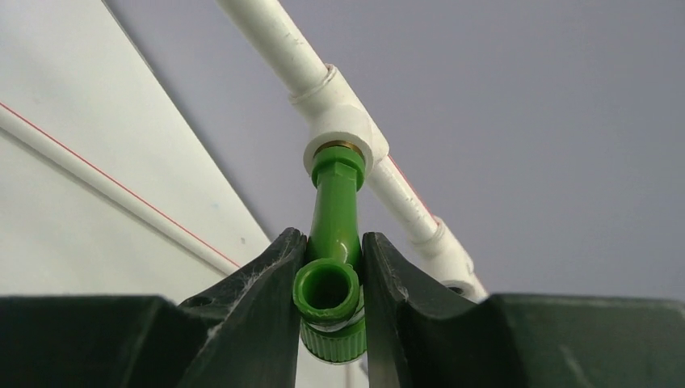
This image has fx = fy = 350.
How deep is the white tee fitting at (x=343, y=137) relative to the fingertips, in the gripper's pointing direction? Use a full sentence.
In the gripper's forward direction, the gap from the tips to the white tee fitting at (x=343, y=137) measures 5 cm.
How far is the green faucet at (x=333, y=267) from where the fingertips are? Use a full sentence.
Measured from the fingertips, the green faucet at (x=333, y=267) is 4 cm away.
